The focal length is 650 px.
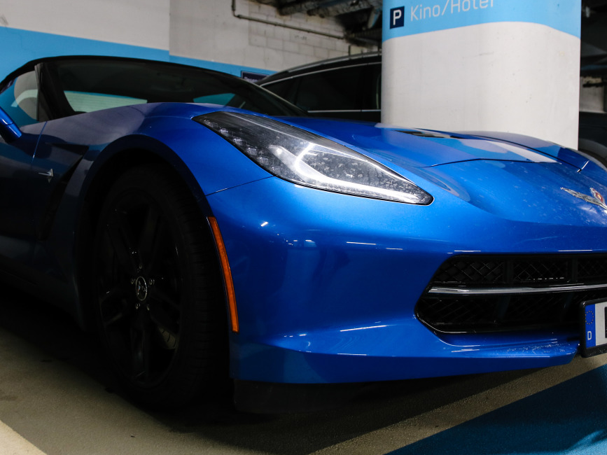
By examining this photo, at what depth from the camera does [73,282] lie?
1802 millimetres

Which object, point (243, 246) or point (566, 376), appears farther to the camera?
point (566, 376)

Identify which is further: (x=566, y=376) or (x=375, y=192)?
(x=566, y=376)

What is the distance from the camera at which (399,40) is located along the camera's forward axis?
148 inches

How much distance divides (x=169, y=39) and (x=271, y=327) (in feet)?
22.1

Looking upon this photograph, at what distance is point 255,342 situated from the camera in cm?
131

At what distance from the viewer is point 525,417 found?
1.64 m

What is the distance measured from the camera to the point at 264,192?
4.34 feet

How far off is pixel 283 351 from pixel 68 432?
60 centimetres

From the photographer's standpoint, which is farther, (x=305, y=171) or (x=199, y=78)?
(x=199, y=78)

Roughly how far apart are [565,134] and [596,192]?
1964mm

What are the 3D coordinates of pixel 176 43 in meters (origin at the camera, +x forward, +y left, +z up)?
(7.92, 1.56, 2.27)

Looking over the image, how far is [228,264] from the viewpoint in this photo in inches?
52.4

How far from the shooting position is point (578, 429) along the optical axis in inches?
61.7

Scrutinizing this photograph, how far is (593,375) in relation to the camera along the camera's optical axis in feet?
6.51

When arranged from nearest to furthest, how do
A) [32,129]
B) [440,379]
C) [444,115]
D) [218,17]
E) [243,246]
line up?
[243,246] → [440,379] → [32,129] → [444,115] → [218,17]

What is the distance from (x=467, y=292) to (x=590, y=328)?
308 millimetres

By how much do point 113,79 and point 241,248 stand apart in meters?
1.44

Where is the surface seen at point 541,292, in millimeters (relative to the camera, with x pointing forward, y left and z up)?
(1428, -524, -144)

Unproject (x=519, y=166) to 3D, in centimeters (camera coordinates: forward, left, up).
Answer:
(176, -59, 17)

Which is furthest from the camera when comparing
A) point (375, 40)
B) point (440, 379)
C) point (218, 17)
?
point (375, 40)

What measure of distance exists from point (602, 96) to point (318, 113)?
13811 millimetres

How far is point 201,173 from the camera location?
1.41 m
